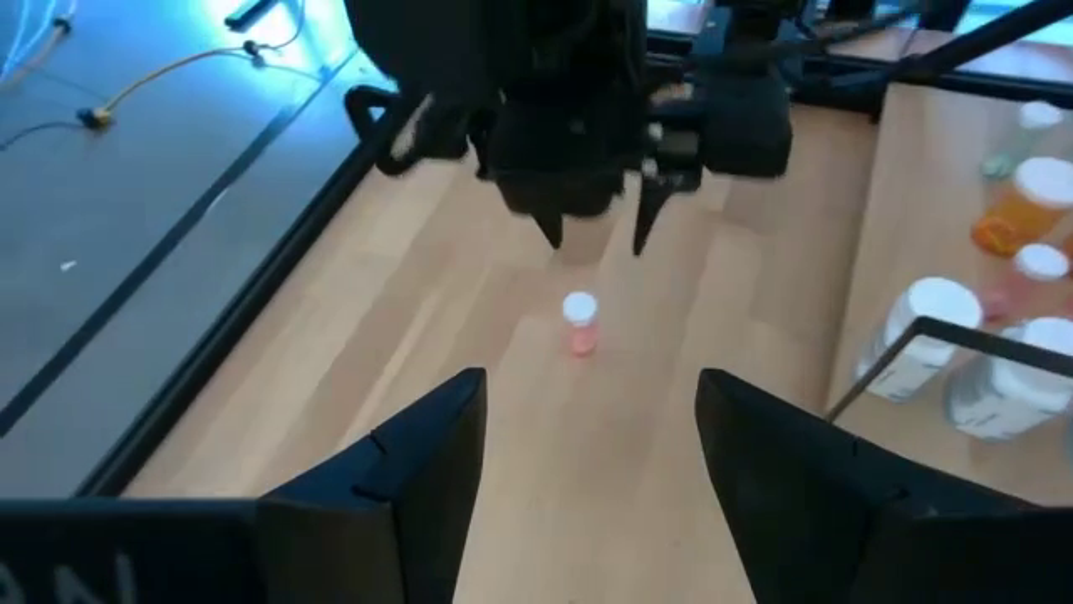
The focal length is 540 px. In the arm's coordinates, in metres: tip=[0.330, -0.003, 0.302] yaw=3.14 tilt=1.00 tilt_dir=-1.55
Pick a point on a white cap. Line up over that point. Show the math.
White cap: at (577, 316)
Spot straight below the gripper: below the image
Error right in the image ≈ 0.009 m
Error up in the image ≈ 0.193 m
Image right, in the arm's axes = (cos(yaw), sin(yaw)) = (cos(3.14), sin(3.14)) = (-1.000, 0.002)
Image up, in the arm's axes = (-sin(yaw), cos(yaw)) = (-0.002, -1.000)
Move = error right × image right + error up × image up = 0.009 × (-1.000, 0.002) + 0.193 × (-0.002, -1.000) = (-0.009, -0.193) m
Target = tip + move = (0.330, -0.003) + (-0.009, -0.193) = (0.321, -0.196) m
Distance to move = √((-0.009)² + (-0.193)²) = 0.193 m
Already lined up (within 0.02 m)? 0.193 ≥ 0.02, so no
